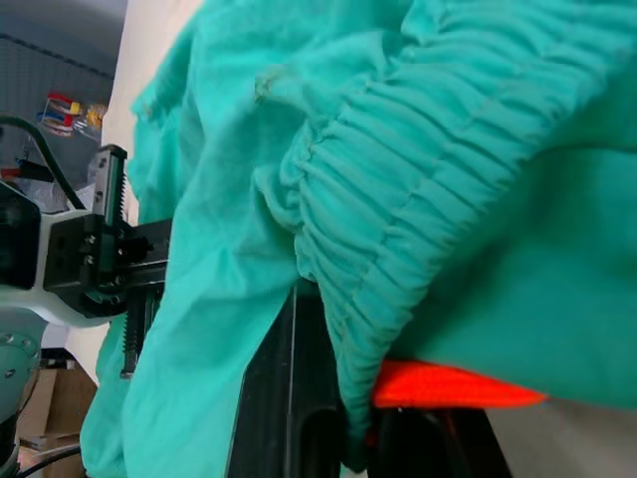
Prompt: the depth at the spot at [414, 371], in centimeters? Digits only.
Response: 6.0

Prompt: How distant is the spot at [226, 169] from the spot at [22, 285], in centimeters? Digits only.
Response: 12.6

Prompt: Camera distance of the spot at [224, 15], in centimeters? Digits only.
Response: 11.5

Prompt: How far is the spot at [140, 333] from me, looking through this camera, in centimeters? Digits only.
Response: 17.8

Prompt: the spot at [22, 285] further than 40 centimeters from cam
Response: nope

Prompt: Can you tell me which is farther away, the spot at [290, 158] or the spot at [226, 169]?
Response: spot at [226, 169]

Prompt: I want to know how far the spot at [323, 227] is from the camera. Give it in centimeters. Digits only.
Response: 6.5

